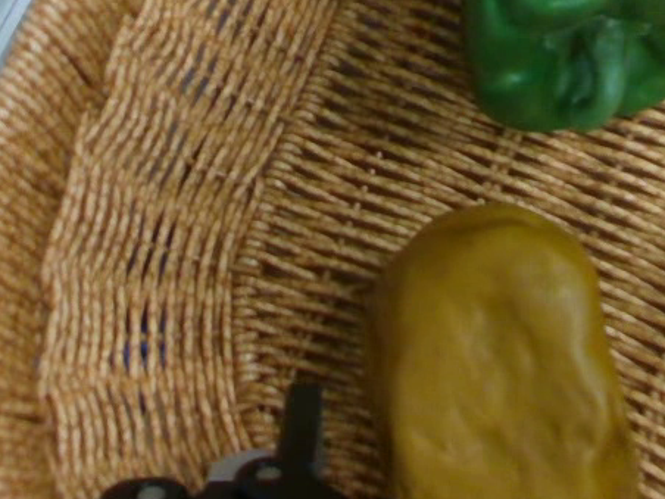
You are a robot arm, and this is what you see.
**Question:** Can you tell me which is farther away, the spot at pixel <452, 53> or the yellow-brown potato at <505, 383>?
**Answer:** The spot at pixel <452, 53>, I'd say.

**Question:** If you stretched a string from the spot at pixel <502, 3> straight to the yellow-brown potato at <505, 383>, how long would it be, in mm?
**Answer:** Approximately 81 mm.

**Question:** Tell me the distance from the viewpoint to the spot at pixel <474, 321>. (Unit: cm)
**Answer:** Estimated at 18.8 cm.

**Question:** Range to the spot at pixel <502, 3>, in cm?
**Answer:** It's 19.0 cm away.

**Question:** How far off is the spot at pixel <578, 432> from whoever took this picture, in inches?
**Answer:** The depth is 7.1 in.

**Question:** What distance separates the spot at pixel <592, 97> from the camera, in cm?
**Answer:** I'd estimate 20.8 cm.

